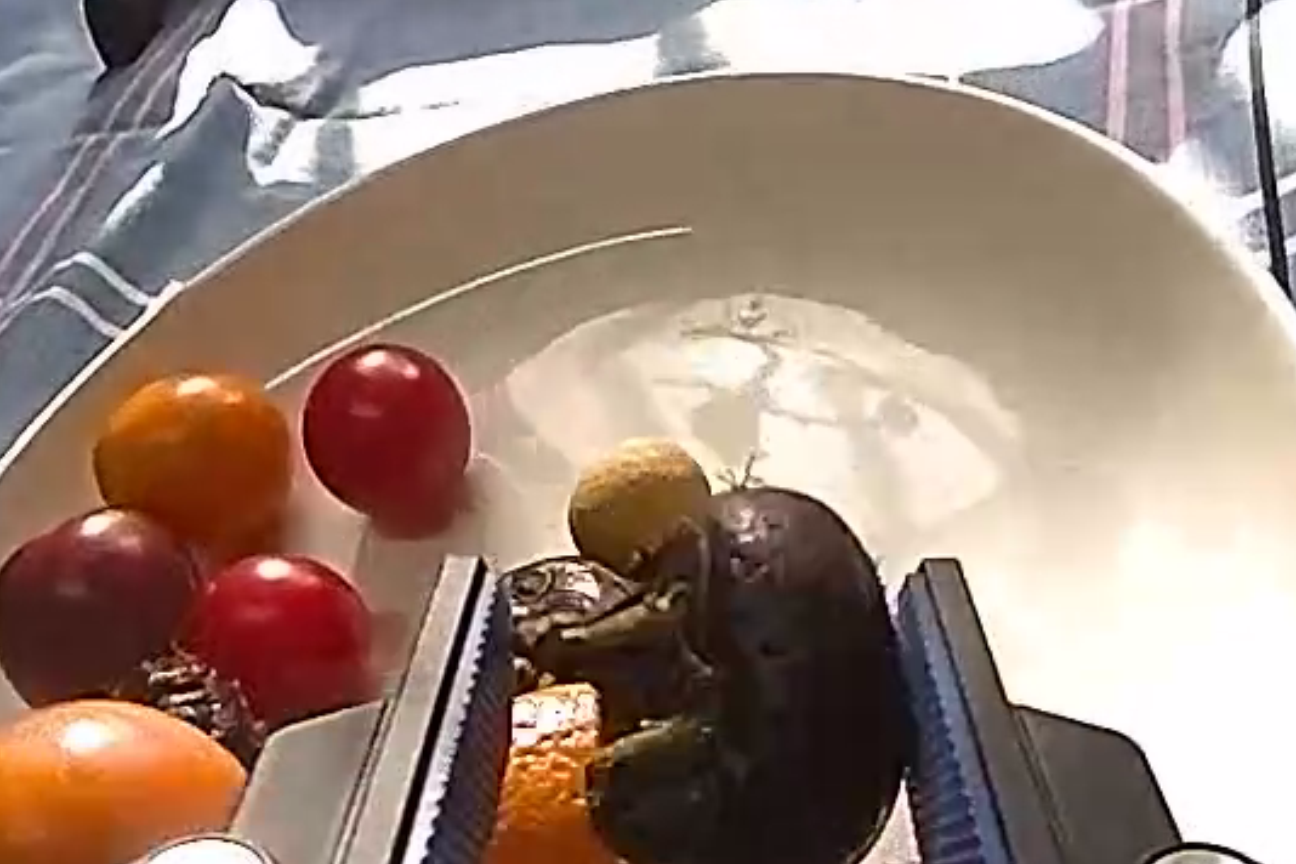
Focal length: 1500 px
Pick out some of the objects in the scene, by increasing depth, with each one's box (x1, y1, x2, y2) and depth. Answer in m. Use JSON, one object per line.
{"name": "red cherry tomato", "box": [180, 553, 371, 731], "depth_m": 0.224}
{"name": "small yellow fruit", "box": [568, 439, 711, 575], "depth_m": 0.229}
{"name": "red cherry tomato", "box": [301, 345, 471, 536], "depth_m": 0.260}
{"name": "orange cherry tomato", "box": [92, 374, 294, 558], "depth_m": 0.263}

